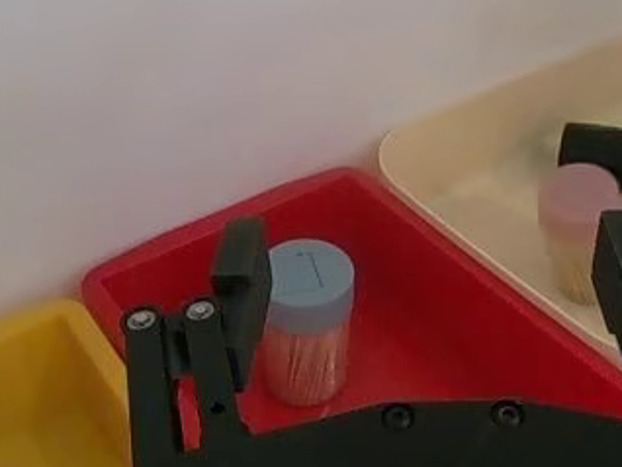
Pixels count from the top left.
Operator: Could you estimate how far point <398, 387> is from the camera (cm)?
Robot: About 45 centimetres.
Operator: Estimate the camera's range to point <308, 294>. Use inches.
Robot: I'd say 16 inches.
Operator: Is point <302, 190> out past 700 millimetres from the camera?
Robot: no
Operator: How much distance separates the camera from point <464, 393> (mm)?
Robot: Estimated at 450 millimetres.
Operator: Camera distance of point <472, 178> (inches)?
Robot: About 24 inches.
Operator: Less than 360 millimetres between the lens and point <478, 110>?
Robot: no
